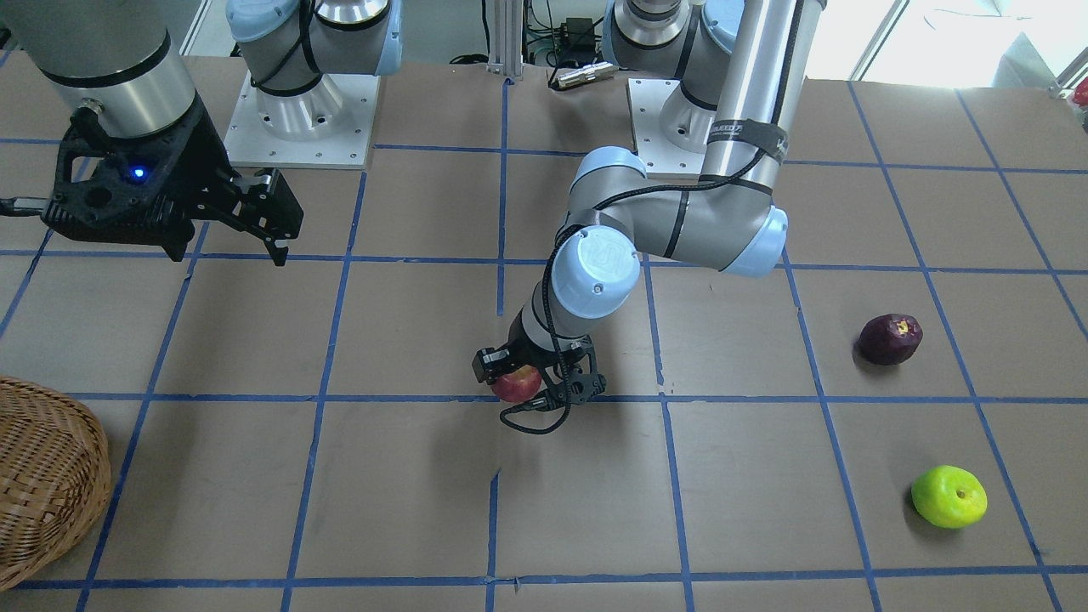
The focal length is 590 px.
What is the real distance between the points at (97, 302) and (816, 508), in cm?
109.0
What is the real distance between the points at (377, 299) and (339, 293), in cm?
6.3
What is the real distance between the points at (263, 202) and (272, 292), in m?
0.492
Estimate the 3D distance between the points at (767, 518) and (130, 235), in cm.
76.7
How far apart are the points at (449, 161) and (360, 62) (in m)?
0.217
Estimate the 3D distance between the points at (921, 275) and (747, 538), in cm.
55.7
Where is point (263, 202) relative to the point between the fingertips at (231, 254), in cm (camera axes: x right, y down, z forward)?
6.6, -3.4, -7.8
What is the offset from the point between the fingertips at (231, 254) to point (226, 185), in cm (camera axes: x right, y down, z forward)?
4.3, -4.5, -8.8
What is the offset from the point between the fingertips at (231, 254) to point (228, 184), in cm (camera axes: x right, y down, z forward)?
4.4, -4.6, -8.8
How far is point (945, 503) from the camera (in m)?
0.743
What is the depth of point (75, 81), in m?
0.345
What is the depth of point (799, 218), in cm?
104.1
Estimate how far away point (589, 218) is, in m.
0.573
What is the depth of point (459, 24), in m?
2.307
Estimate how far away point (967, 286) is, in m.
0.987
